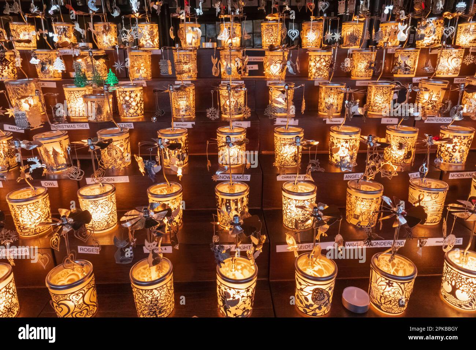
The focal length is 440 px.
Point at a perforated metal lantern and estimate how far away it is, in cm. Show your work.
Pixel: (391, 283)
Edges: (390, 315), (391, 254)
Apparent span = √((391 − 390)² + (315 − 254)²) = 61 px
Actual span ≈ 8.1 cm
Distance from the camera = focal length × actual span / apparent span = 440 × 8.1 / 61 = 58.4 cm
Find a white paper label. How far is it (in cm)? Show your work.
Pixel: (439, 242)
Edges: (416, 242), (462, 241)
Apparent span = √((462 − 416)² + (242 − 241)²) = 46 px
Actual span ≈ 6.8 cm
Distance from the camera = focal length × actual span / apparent span = 440 × 6.8 / 46 = 65.0 cm
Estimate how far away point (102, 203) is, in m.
0.646
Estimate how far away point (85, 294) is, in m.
0.572
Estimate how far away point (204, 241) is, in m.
0.654
